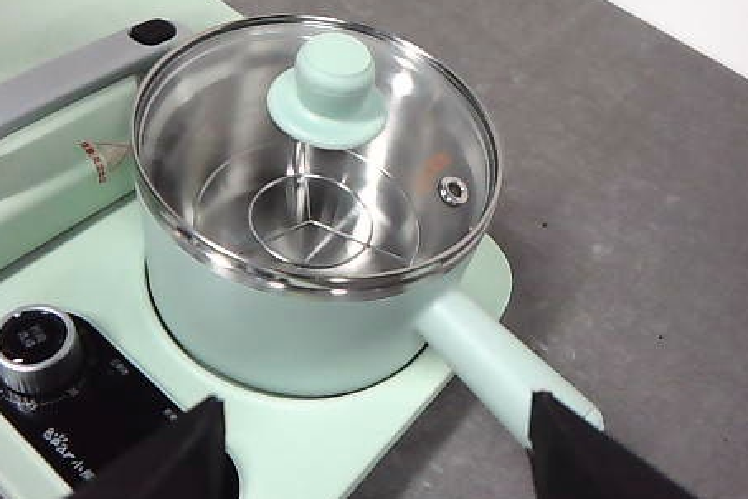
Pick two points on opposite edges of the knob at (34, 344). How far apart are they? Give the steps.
Physical span ~ 3.8 cm
Edge pixels: (22, 307), (50, 392)
Span in the image = sqrt((50 - 22)**2 + (392 - 307)**2) = 89 px
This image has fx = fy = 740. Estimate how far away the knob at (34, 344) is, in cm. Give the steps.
Depth = focal length * physical span / span in the image = 740 * 3.8 / 89 = 31.6 cm
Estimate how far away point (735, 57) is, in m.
0.66
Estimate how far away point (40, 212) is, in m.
0.35
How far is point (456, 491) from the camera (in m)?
0.38
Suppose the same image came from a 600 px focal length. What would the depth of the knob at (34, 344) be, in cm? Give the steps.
Depth = focal length * physical span / span in the image = 600 * 3.8 / 89 = 25.6 cm
